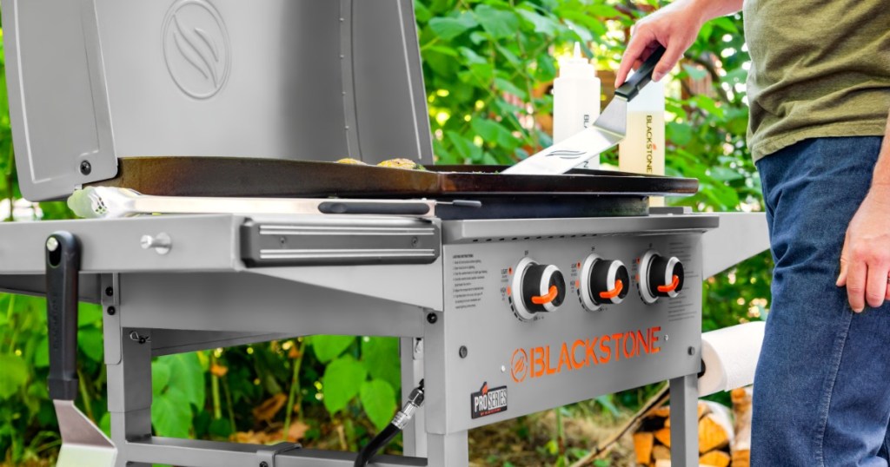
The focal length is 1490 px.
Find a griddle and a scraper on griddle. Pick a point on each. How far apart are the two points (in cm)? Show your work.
Griddle: pixel (405, 183), depth ≈ 178.5 cm
Scraper on griddle: pixel (65, 358), depth ≈ 169.6 cm
Gap across the image ≈ 43.4 cm
Depth gap = 178.5 - 169.6 = 8.9 cm
Distance = √(gap across the image² + depth gap²) = √(43.4² + 8.9²) = 44.3 cm
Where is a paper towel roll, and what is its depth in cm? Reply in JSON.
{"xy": [730, 357], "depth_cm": 225.4}
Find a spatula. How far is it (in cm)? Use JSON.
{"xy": [594, 133], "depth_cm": 215.8}
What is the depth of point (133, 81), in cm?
201.3
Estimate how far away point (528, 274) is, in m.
1.877
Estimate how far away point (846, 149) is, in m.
1.905
